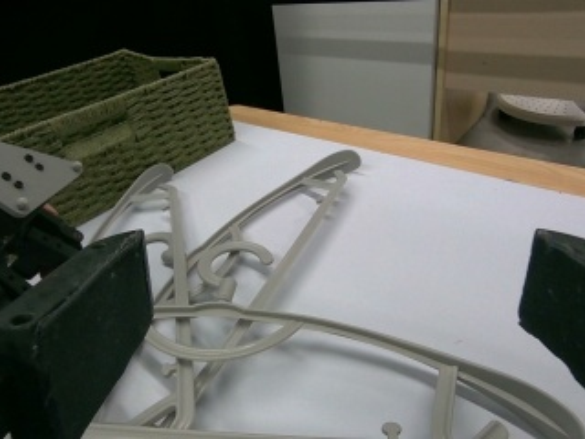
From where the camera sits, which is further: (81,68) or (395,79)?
(395,79)

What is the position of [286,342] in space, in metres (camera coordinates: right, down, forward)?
(-0.004, 0.090, 0.290)

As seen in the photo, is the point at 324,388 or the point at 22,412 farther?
the point at 324,388

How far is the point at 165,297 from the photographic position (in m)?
0.339

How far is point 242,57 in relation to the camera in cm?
154.8

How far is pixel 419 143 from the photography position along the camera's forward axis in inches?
21.63

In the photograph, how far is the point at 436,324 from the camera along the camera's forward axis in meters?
0.283

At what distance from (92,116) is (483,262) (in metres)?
0.425

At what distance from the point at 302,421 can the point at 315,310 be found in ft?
0.290

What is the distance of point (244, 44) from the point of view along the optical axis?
1.525m

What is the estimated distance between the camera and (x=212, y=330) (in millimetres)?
310

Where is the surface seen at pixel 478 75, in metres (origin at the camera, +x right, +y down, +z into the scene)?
(0.644, -0.498, 1.360)

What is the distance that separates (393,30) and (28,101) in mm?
1233

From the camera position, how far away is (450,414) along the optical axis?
22.8 centimetres

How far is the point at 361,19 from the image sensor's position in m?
1.476

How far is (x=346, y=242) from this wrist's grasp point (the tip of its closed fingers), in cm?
26.4

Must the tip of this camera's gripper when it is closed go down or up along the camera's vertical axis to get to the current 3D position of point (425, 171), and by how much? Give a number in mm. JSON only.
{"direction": "up", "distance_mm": 62}

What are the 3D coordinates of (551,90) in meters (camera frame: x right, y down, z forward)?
(0.833, -0.415, 1.254)

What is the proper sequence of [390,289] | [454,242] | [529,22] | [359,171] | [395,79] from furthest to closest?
[395,79] > [529,22] > [359,171] > [454,242] > [390,289]

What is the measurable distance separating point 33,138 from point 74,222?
10.1 cm

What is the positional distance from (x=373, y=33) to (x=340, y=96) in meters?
0.294

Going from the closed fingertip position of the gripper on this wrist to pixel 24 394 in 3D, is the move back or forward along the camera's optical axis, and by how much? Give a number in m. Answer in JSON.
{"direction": "back", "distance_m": 0.052}

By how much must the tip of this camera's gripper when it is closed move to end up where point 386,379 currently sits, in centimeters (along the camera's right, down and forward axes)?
(5.0, 9.7, 14.3)

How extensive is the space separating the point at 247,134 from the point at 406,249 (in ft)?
1.149

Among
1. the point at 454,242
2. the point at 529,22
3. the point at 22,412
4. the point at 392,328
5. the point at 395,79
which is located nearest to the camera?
the point at 22,412

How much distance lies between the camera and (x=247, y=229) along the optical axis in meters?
0.412
